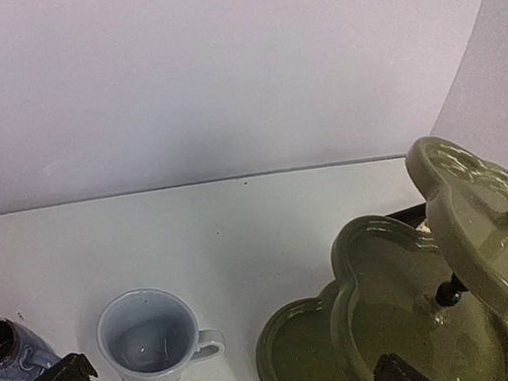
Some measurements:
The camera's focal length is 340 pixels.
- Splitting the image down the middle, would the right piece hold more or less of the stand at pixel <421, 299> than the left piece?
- More.
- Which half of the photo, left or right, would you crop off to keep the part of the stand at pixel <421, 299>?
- Left.
